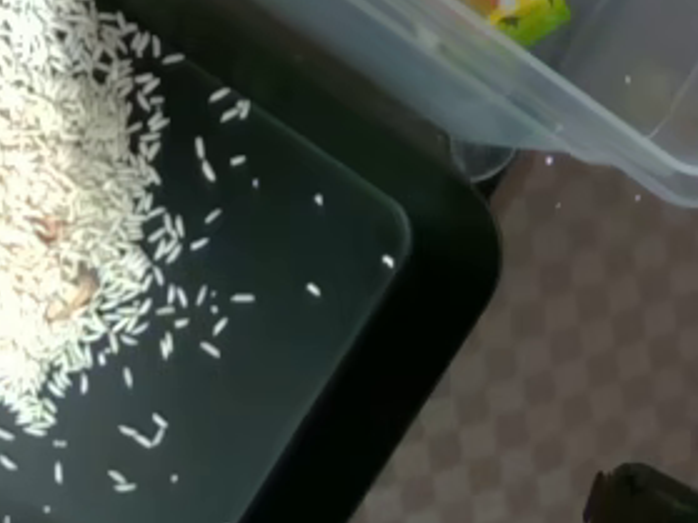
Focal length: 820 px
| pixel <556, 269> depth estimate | 29.5 cm |
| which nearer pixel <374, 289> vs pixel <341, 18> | Pixel <341, 18> |
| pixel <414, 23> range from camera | 16.2 cm |
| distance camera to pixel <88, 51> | 23.1 cm |
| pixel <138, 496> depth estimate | 25.7 cm |
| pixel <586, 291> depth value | 30.1 cm |
